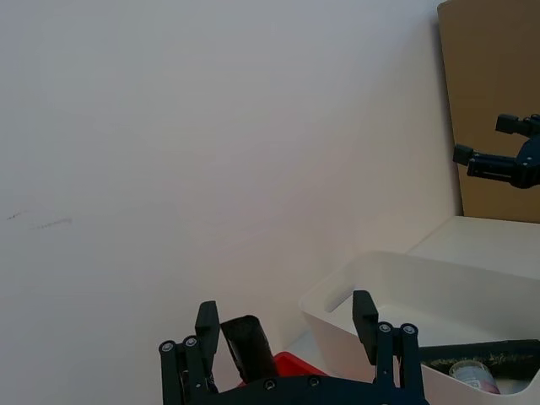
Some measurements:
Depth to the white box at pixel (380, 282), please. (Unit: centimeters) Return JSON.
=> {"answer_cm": 60.5}
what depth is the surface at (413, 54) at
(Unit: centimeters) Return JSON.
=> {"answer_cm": 72.0}
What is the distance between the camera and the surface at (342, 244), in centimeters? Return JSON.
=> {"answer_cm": 65.4}
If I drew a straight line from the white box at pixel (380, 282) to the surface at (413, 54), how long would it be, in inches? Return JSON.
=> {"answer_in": 19.4}
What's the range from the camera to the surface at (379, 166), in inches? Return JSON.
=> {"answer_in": 27.3}
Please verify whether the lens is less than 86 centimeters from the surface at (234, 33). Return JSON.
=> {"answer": true}
